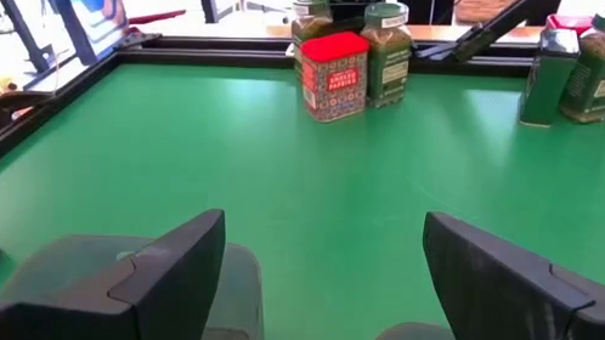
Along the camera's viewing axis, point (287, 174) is 38.4 cm out.
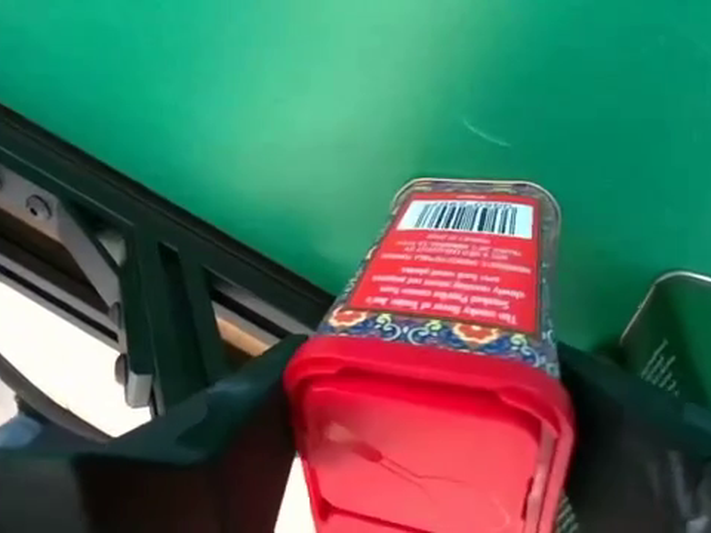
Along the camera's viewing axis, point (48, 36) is 16.0 cm out.
